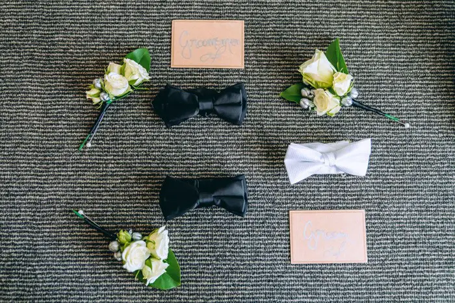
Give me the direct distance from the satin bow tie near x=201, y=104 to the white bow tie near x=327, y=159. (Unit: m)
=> 0.163 m
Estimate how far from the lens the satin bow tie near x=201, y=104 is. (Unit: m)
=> 0.596 m
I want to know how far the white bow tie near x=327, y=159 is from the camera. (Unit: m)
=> 0.586 m
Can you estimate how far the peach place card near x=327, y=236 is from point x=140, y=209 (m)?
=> 0.231 m
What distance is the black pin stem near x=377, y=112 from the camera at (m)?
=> 0.618 m
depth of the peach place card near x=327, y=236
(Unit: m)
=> 0.604 m
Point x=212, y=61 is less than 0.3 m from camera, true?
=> nope
